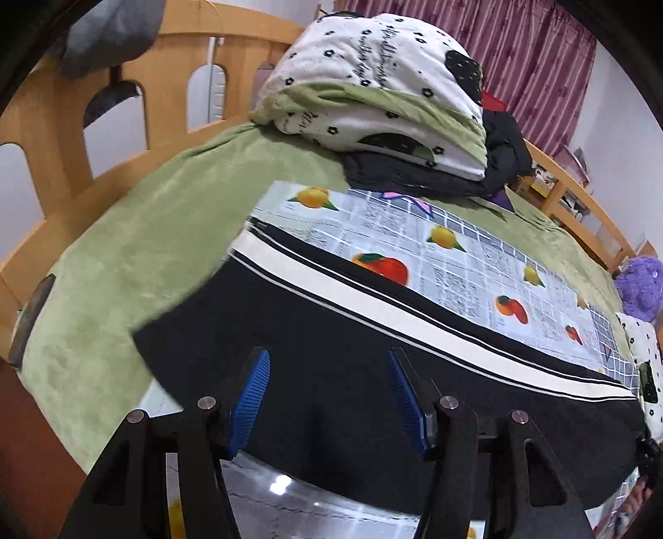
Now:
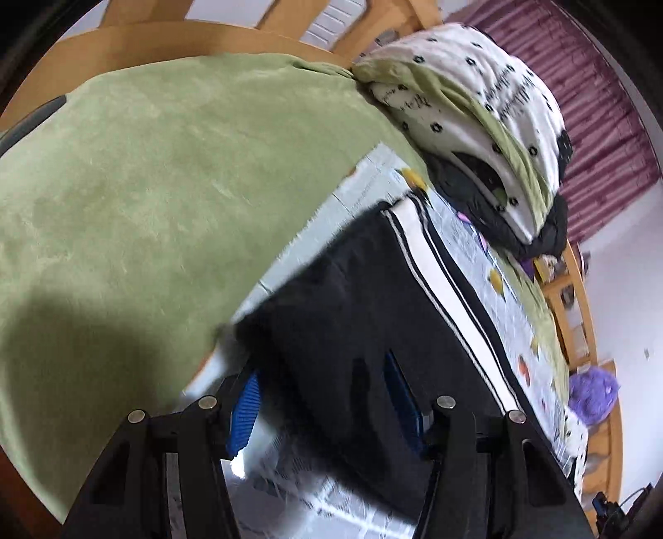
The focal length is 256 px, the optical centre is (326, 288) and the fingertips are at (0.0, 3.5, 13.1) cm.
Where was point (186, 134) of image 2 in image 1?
[121, 272]
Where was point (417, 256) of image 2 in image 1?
[273, 269]
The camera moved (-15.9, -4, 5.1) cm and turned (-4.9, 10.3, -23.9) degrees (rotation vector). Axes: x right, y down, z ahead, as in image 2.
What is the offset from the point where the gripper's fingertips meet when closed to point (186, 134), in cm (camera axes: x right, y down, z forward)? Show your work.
In image 1: (121, 272)
Lens distortion: too large to triangulate
Estimated depth ~ 13.8 cm
Right of the camera ~ -10.0 cm
Down from the camera ~ -10.9 cm
From the fingertips = (right, down, depth) - fingertips = (-10.0, -10.9, 13.8) - (0.0, 3.5, 13.1) = (-10.0, -14.4, 0.7) cm
Between the fingers? no
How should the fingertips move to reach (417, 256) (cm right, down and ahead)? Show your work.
In image 1: (273, 269)
Lens distortion: small
Without the rotation = (273, 269) rotated by (4.9, -10.3, 23.9) degrees = (241, 215)
Disparity in x = 241 - 417 = -176 px
Pixels from centre = 241 - 326 = -85 px
Depth = (focal length * move right - pixels from centre * move ahead) / disparity = (256 * (-15.9) - (-85) * 5.1) / (-176) = (-4070.4 - (-433.5)) / (-176) = -3636.9 / (-176) = 20.7 cm
Right of the camera ~ 7.8 cm
Down from the camera ~ -2.7 cm
From the fingertips = (right, down, depth) - fingertips = (7.8, -2.7, 20.7) - (0.0, 3.5, 13.1) = (7.8, -6.2, 7.6) cm
Between the fingers? no
